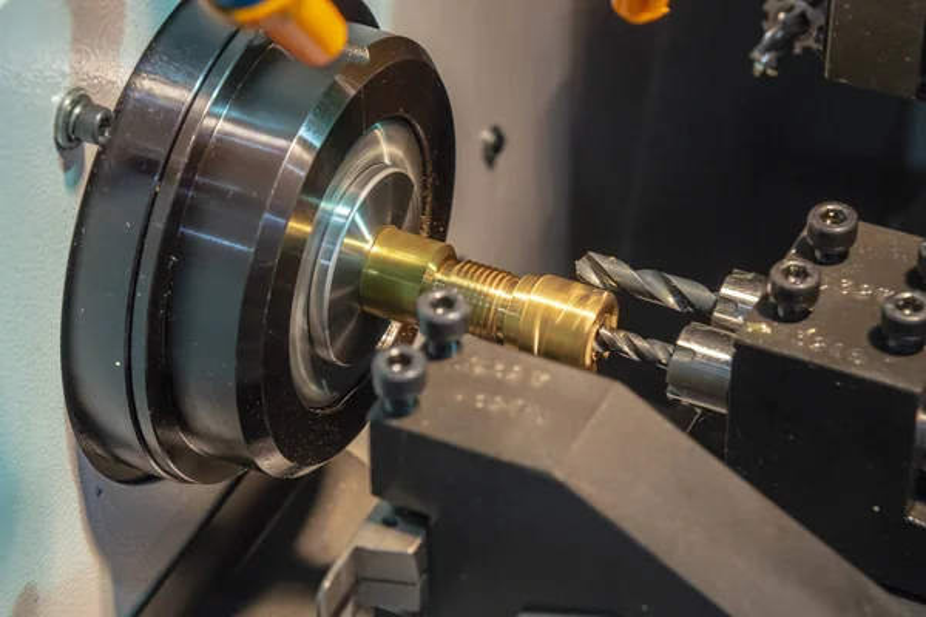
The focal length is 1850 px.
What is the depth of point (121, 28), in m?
0.41
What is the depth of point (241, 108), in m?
0.43
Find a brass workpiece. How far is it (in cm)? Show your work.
Pixel: (490, 298)
Endpoints: (366, 261), (616, 326)
Apparent span = √((616 − 366)² + (326 − 261)²) = 258 px
Actual span ≈ 6.4 cm
Depth = focal length × actual span / apparent span = 1850 × 6.4 / 258 = 45.9 cm
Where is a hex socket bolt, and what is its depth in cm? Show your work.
Pixel: (398, 378)
Endpoints: (397, 417), (400, 344)
Apparent span = √((400 − 397)² + (417 − 344)²) = 73 px
Actual span ≈ 1.5 cm
Depth = focal length × actual span / apparent span = 1850 × 1.5 / 73 = 38.0 cm
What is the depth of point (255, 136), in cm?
42.7
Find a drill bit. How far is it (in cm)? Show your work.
Pixel: (645, 284)
Endpoints: (576, 264), (716, 304)
Apparent span = √((716 − 576)² + (304 − 264)²) = 146 px
Actual span ≈ 3.8 cm
Depth = focal length × actual span / apparent span = 1850 × 3.8 / 146 = 48.2 cm
